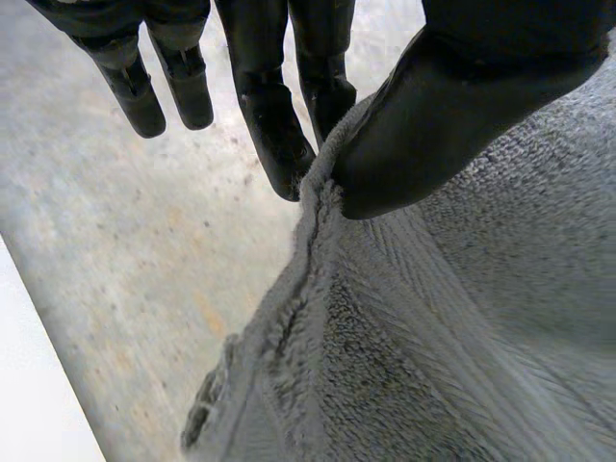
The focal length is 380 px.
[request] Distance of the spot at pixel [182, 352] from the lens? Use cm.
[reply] 56.6cm.
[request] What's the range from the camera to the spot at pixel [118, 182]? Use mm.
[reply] 676mm.
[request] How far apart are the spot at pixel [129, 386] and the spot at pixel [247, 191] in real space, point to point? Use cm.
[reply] 35.5cm.
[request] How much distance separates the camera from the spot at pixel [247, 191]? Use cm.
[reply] 65.8cm.
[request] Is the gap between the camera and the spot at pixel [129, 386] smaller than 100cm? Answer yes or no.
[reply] Yes.
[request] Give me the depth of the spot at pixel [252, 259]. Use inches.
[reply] 24.1in.
